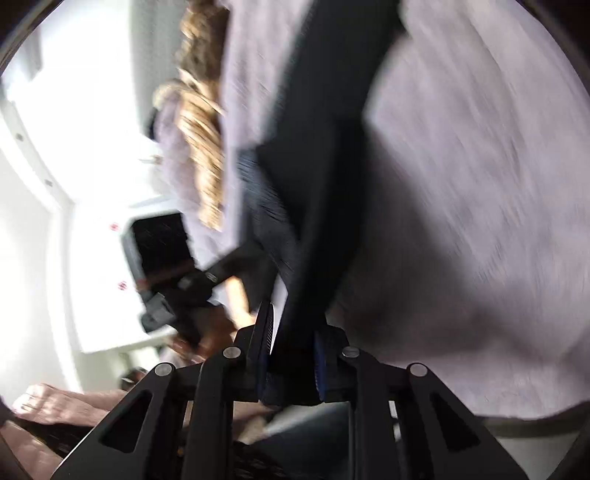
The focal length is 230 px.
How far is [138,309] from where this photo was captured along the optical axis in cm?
197.2
